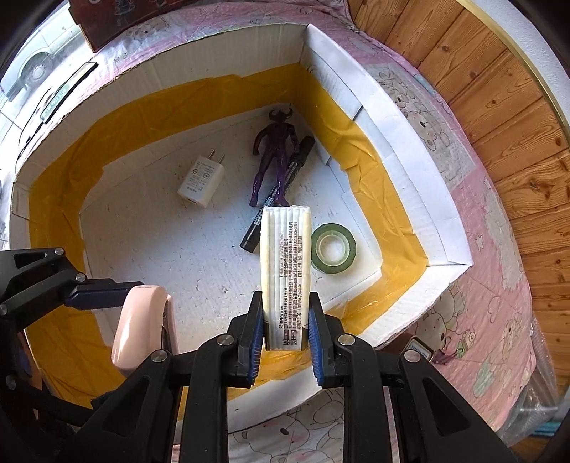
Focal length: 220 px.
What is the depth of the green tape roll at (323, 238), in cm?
21.1
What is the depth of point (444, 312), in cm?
22.0
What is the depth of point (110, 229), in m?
0.187
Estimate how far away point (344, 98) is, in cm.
13.8
